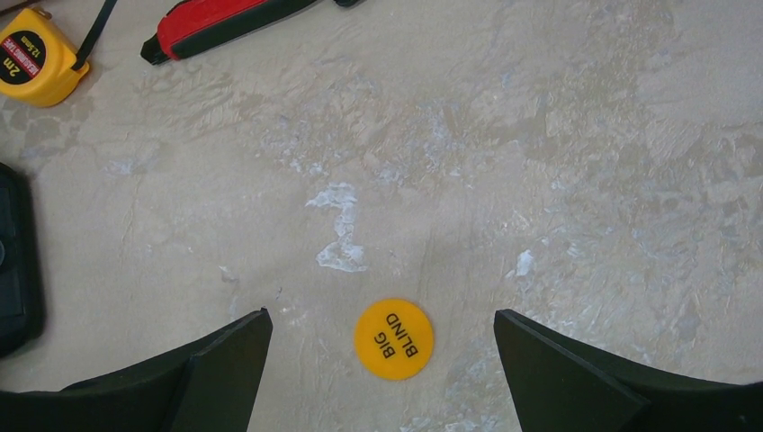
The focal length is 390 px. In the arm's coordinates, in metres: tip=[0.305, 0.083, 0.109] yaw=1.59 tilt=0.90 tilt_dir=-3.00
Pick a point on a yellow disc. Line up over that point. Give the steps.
Yellow disc: at (393, 328)
Going straight down, the gripper lands at: (406, 303)
Gap right in the picture ≈ -0.008 m
Gap up in the picture ≈ -0.015 m
Picture right, in the arm's axes = (cos(yaw), sin(yaw)) = (cos(1.59), sin(1.59)) = (-0.019, 1.000)
Picture up, in the arm's axes = (-sin(yaw), cos(yaw)) = (-1.000, -0.019)
Move = gap right · picture right + gap up · picture up = -0.008 · (-0.019, 1.000) + (-0.015) · (-1.000, -0.019) = (0.015, -0.008) m
Goal = tip + move = (0.305, 0.083) + (0.015, -0.008) = (0.320, 0.075) m
Length of the move = √(0.015² + (-0.008)²) = 0.017 m
Lined up to begin with (within 0.02 m)? 0.017 < 0.02, so yes
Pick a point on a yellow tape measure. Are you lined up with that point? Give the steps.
Yellow tape measure: at (43, 69)
Going straight down, the gripper lands at: (406, 303)
Gap right in the picture ≈ -0.246 m
Gap up in the picture ≈ 0.158 m
Picture right, in the arm's axes = (cos(yaw), sin(yaw)) = (cos(1.59), sin(1.59)) = (-0.019, 1.000)
Picture up, in the arm's axes = (-sin(yaw), cos(yaw)) = (-1.000, -0.019)
Move = gap right · picture right + gap up · picture up = -0.246 · (-0.019, 1.000) + 0.158 · (-1.000, -0.019) = (-0.153, -0.249) m
Goal = tip + move = (0.305, 0.083) + (-0.153, -0.249) = (0.152, -0.166) m
Length of the move = √((-0.153)² + (-0.249)²) = 0.292 m
Lined up (within 0.02 m)? 0.292 ≥ 0.02, so no
